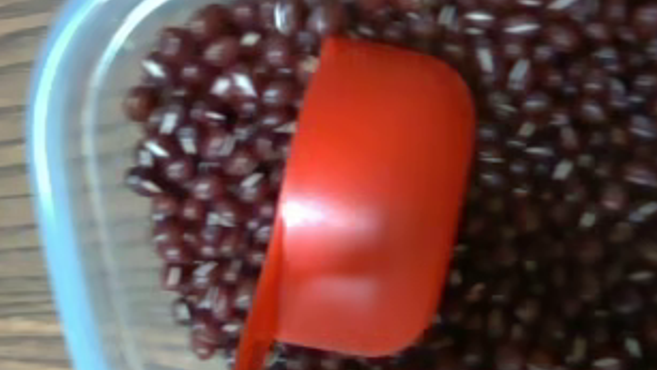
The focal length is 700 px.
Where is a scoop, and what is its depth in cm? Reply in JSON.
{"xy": [384, 146], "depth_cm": 12.3}
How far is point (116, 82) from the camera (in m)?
0.192
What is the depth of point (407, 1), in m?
0.138
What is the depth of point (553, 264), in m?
0.152
